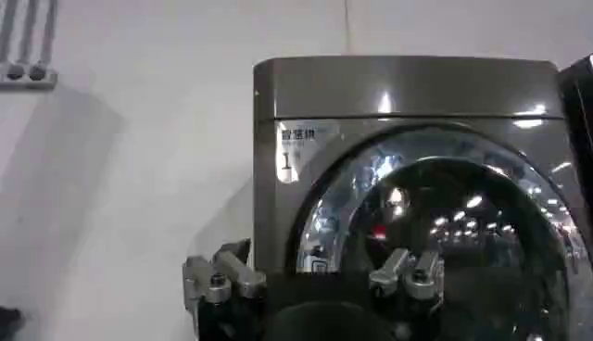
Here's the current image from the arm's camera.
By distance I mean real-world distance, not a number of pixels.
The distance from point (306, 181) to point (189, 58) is 113.8 cm.
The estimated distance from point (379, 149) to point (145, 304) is 105.9 cm.
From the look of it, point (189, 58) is 141.1 cm from the camera.
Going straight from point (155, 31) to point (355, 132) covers 130.3 cm.
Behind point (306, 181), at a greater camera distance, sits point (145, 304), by 58.1 cm.
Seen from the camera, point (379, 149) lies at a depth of 57.6 cm.
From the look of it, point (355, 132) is 57.2 cm from the camera.
